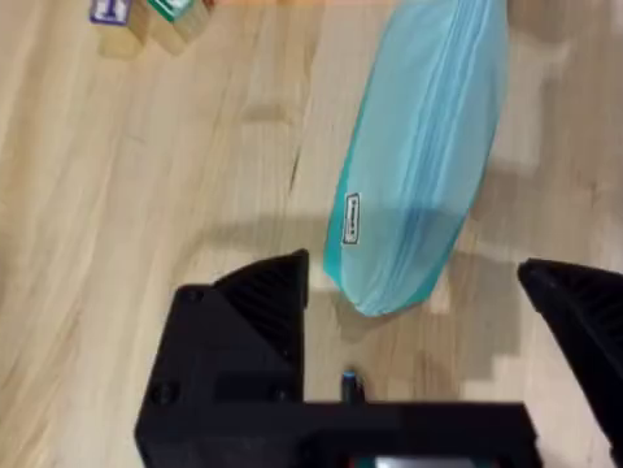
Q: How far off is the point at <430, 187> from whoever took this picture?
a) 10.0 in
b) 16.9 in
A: a) 10.0 in
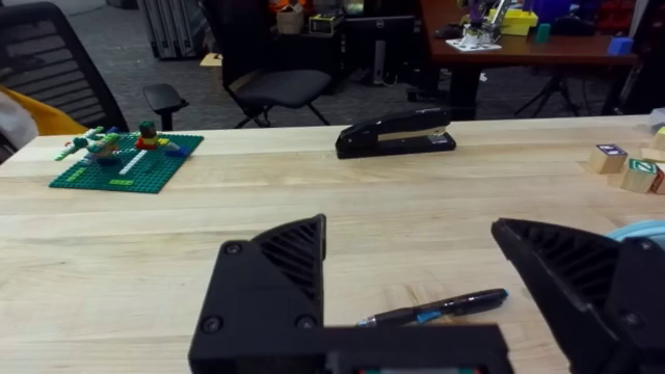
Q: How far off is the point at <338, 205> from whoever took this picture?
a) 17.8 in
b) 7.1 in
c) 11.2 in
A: a) 17.8 in
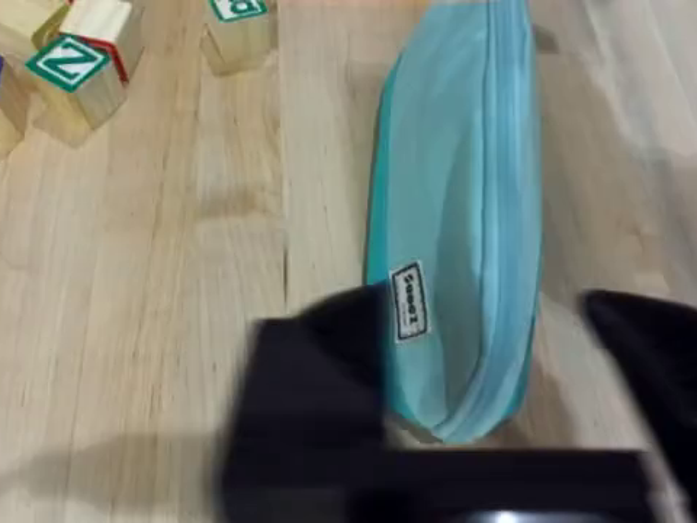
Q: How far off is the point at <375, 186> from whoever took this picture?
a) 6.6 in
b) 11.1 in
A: b) 11.1 in
